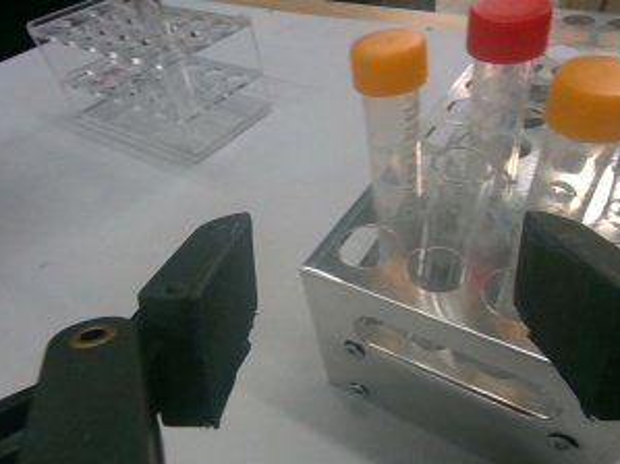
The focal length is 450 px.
Question: Does the width of the orange cap at (388, 52) exceed 0.04 meters?
Answer: no

Question: Compute the depth of the orange cap at (388, 52) in camera coordinates.
Answer: approximately 0.115 meters

